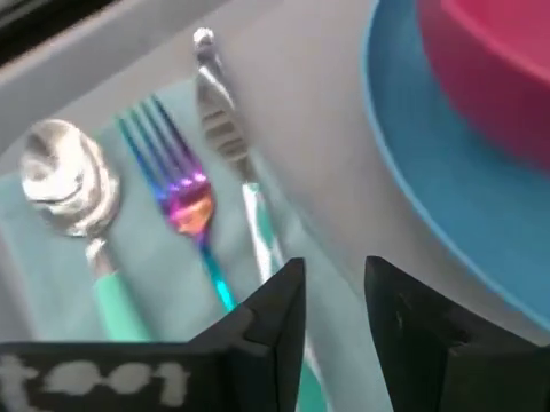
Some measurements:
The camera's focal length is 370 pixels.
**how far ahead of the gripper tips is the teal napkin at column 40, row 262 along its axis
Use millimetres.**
around 51mm

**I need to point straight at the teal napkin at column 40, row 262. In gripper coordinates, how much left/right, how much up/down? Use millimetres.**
left: 130mm, down: 24mm

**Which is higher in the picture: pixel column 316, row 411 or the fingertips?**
the fingertips

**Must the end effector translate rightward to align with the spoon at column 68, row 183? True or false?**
false

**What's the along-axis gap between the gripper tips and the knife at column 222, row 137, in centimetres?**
around 8.1cm

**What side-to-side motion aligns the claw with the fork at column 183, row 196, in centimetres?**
left: 6.4cm

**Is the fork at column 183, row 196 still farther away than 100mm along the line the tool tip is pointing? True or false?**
false

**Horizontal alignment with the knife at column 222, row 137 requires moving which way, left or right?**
left

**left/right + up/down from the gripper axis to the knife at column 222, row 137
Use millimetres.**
left: 49mm, up: 27mm

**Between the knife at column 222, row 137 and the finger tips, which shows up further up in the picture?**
the knife at column 222, row 137

